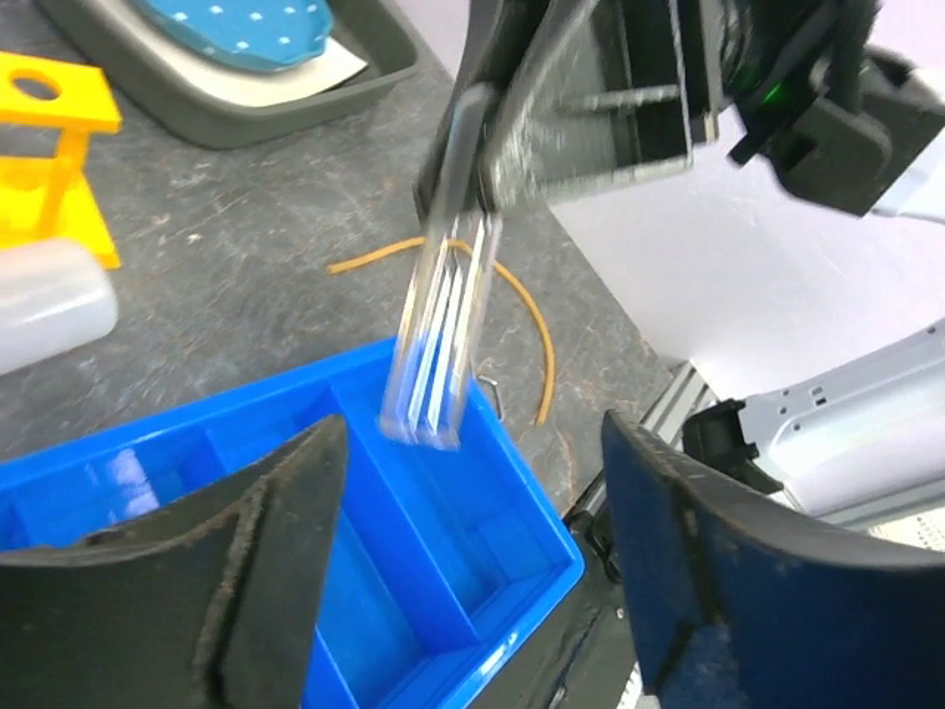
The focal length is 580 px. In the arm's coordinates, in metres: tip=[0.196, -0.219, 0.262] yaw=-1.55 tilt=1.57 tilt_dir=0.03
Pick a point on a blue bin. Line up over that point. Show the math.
Blue bin: pixel (517, 480)
Going straight down, the gripper lands at: (201, 635)
Error right in the picture ~ 0.159 m
Error up in the picture ~ 0.108 m
Picture right, in the arm's axes = (cos(yaw), sin(yaw)) = (cos(-1.55), sin(-1.55)) = (0.021, -1.000)
Picture up, in the arm's axes = (-sin(yaw), cos(yaw)) = (1.000, 0.021)
Move = error right * picture right + error up * picture up = 0.159 * (0.021, -1.000) + 0.108 * (1.000, 0.021) = (0.111, -0.157) m
Goal = tip + move = (0.196, -0.219) + (0.111, -0.157) = (0.307, -0.376) m
Distance to move = sqrt(0.111**2 + (-0.157)**2) = 0.192 m
Already lined up (within 0.02 m)? 0.192 >= 0.02, so no
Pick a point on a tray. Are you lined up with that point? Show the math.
Tray: pixel (222, 421)
Going straight down, the gripper lands at: (201, 635)
Error right in the picture ~ -0.034 m, ignoring height (the point only appears right of the landing spot because of the viewpoint)
Error up in the picture ~ 0.082 m
Picture right, in the arm's axes = (cos(yaw), sin(yaw)) = (cos(-1.55), sin(-1.55)) = (0.021, -1.000)
Picture up, in the arm's axes = (-sin(yaw), cos(yaw)) = (1.000, 0.021)
Move = error right * picture right + error up * picture up = -0.034 * (0.021, -1.000) + 0.082 * (1.000, 0.021) = (0.081, 0.036) m
Goal = tip + move = (0.196, -0.219) + (0.081, 0.036) = (0.277, -0.183) m
Distance to move = sqrt(0.081**2 + 0.036**2) = 0.089 m
Lined up (within 0.02 m)? 0.089 >= 0.02, so no
